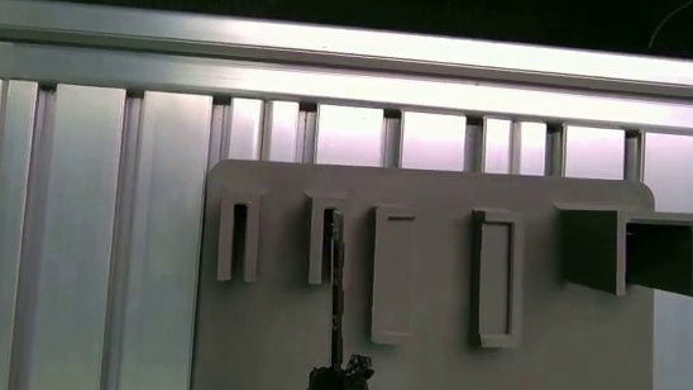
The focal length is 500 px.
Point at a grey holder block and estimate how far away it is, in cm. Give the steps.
Pixel: (497, 274)
Edges: (497, 210), (497, 347)
Apparent size = 347 - 210 = 137 px
Real size ~ 5.8 cm
Distance from the camera = focal length * real size / apparent size = 500 * 5.8 / 137 = 21.2 cm
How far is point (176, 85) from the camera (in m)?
0.228
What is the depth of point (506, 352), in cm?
22.5
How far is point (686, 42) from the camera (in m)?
1.118
